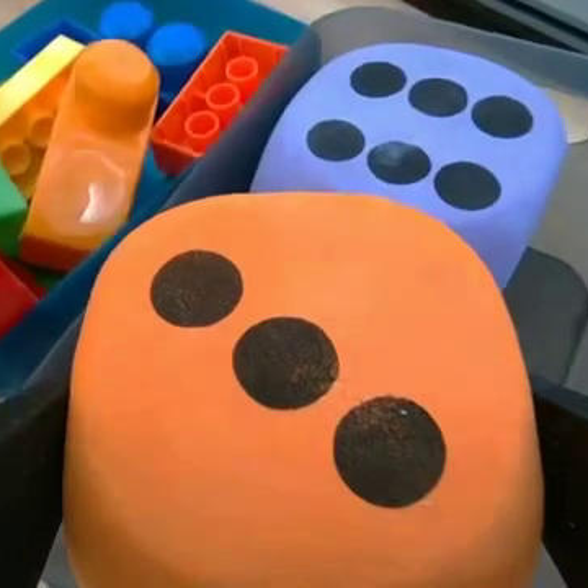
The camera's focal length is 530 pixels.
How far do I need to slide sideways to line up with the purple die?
1.8in to the right or so.

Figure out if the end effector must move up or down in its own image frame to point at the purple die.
I'd say up.

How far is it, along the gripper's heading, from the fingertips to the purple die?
2.0in.

